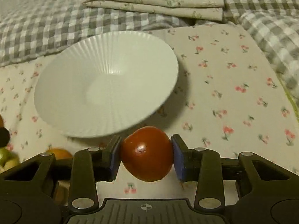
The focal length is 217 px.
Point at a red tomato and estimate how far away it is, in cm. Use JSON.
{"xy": [147, 153], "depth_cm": 11.9}
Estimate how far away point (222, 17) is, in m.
0.388
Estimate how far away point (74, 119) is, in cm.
27.0
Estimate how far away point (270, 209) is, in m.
0.049
